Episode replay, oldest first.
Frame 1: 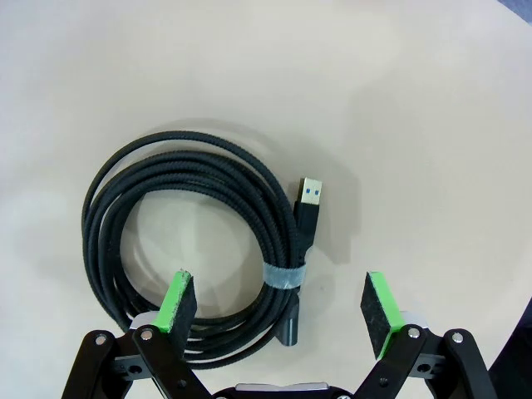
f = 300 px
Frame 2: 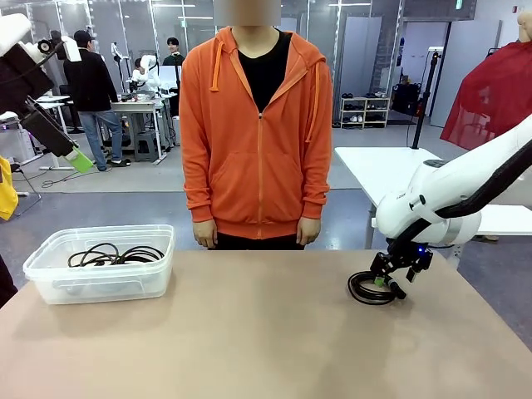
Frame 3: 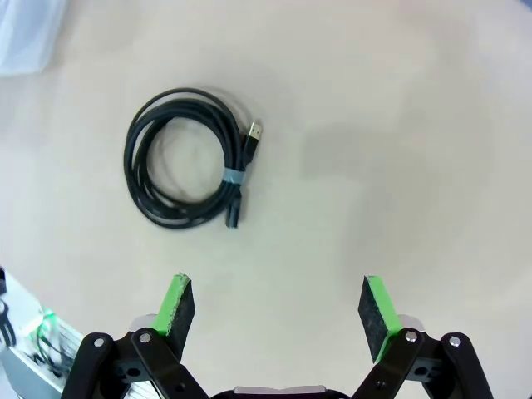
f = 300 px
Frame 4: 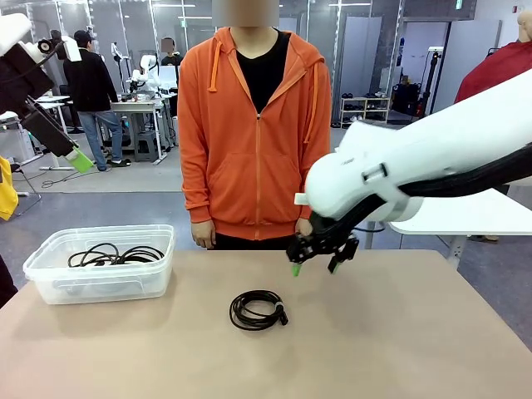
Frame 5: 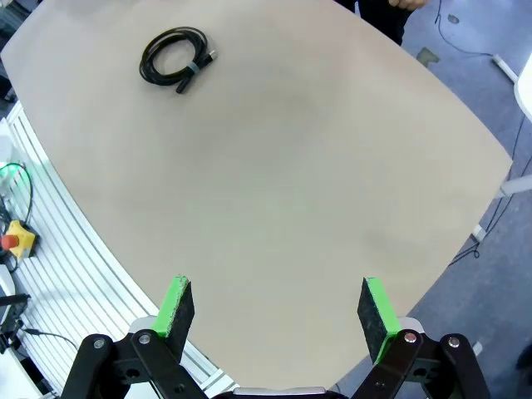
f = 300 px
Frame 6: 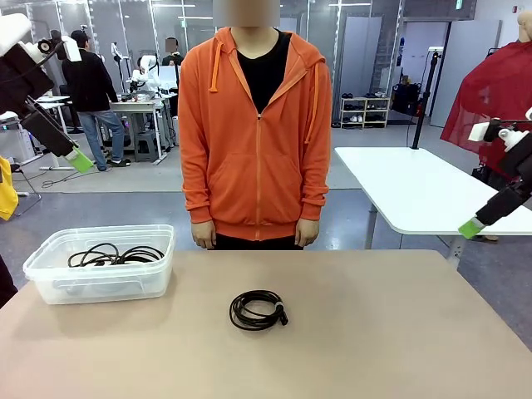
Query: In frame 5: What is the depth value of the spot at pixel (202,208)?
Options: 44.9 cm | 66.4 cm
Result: 44.9 cm
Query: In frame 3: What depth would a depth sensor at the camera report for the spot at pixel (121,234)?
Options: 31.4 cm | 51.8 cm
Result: 31.4 cm
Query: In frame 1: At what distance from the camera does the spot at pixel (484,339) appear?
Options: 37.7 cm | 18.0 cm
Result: 18.0 cm
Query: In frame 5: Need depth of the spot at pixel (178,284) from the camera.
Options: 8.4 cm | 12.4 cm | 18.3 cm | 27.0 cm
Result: 12.4 cm
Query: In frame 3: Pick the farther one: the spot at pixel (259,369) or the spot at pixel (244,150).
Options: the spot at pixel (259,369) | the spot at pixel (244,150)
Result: the spot at pixel (259,369)
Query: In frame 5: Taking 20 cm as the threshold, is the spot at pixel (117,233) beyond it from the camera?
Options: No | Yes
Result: Yes
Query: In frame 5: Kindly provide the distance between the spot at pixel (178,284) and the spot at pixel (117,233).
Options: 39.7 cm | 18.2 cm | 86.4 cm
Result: 39.7 cm
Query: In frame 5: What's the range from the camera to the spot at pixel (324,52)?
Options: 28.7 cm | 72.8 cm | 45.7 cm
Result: 45.7 cm
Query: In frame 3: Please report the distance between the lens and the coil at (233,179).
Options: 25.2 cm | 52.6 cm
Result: 25.2 cm
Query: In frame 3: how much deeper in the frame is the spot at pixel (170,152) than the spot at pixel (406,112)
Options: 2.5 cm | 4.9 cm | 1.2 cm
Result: 4.9 cm
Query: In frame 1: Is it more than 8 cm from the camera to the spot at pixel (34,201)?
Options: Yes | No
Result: Yes
